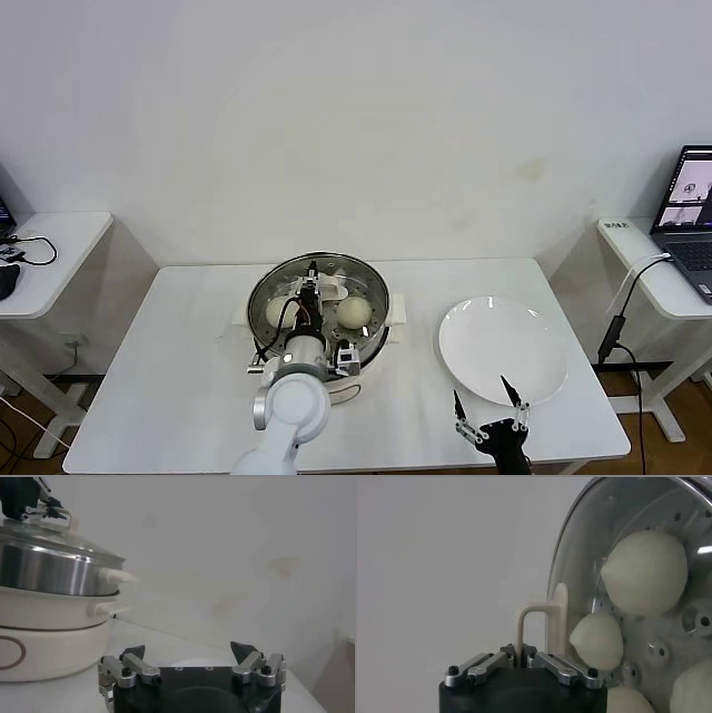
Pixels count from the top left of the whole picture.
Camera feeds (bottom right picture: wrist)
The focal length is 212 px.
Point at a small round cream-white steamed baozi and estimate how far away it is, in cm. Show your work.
Position in the image: (644, 572)
Edges: (623, 611), (669, 534)
Span in pixels = sqrt((669 - 623)^2 + (611 - 534)^2) = 90 px
Physical span ≈ 7.5 cm
Distance = focal length * physical span / span in pixels = 212 * 7.5 / 90 = 17.7 cm
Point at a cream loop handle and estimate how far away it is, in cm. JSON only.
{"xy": [529, 626], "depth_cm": 53.7}
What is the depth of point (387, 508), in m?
0.479
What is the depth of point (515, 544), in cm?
50.6
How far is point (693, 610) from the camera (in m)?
0.170
